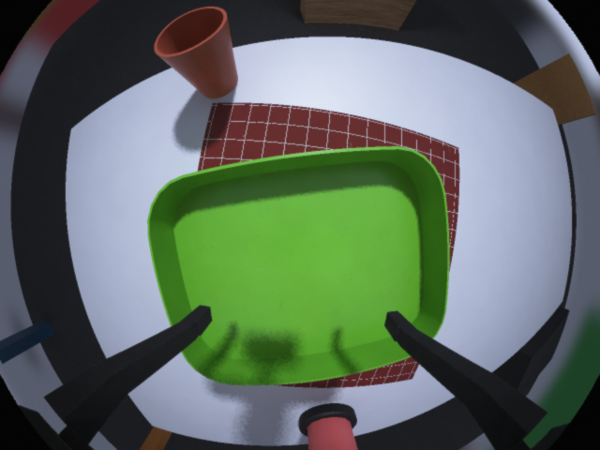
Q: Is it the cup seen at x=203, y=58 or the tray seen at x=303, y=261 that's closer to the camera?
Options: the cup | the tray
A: the cup
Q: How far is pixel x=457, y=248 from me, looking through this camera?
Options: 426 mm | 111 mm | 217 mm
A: 217 mm
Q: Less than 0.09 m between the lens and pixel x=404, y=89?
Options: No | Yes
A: No
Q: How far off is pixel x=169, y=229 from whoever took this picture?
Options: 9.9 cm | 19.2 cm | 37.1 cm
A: 19.2 cm
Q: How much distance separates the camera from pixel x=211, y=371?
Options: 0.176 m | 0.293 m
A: 0.176 m
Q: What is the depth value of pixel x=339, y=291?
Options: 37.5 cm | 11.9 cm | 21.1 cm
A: 21.1 cm
